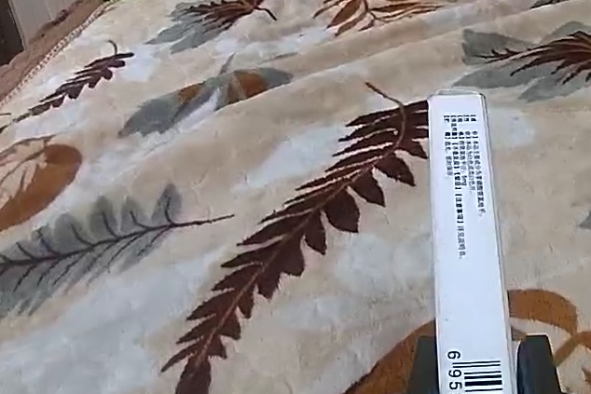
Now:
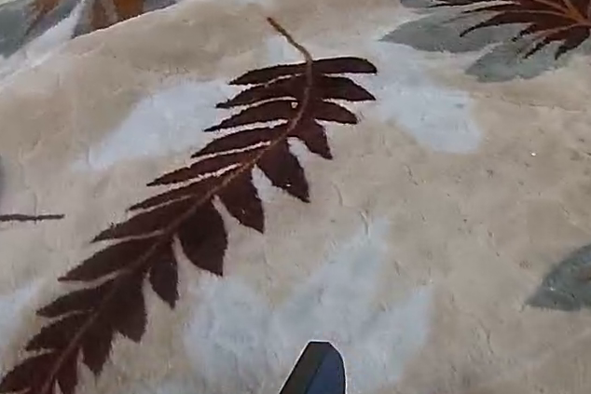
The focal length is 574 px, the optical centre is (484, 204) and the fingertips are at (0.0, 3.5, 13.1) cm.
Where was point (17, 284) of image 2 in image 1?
[203, 252]
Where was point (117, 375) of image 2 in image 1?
[285, 296]
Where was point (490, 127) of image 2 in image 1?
[540, 128]
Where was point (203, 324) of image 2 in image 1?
[347, 261]
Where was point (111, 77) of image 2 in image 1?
[257, 129]
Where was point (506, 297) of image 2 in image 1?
[562, 224]
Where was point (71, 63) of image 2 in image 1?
[224, 123]
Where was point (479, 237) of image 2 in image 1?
[539, 192]
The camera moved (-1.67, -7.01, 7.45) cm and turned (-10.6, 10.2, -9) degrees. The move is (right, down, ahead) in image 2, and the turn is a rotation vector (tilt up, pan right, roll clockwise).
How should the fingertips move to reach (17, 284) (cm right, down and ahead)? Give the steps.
Same point in image 1: (203, 252)
Lens distortion: too large to triangulate
Estimated depth ≈ 14.5 cm
Right of the camera ≈ -15.8 cm
Down from the camera ≈ 2.7 cm
From the fingertips = (right, down, depth) − fingertips = (-15.8, 2.7, 14.5) − (0.0, 3.5, 13.1) = (-15.8, -0.8, 1.4) cm
Between the fingers? no
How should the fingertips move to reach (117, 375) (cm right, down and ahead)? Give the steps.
Same point in image 1: (285, 296)
Lens distortion: too large to triangulate
Estimated depth ≈ 14.0 cm
Right of the camera ≈ -10.9 cm
Down from the camera ≈ 5.1 cm
From the fingertips = (right, down, depth) − fingertips = (-10.9, 5.1, 14.0) − (0.0, 3.5, 13.1) = (-10.9, 1.6, 0.9) cm
Between the fingers? no
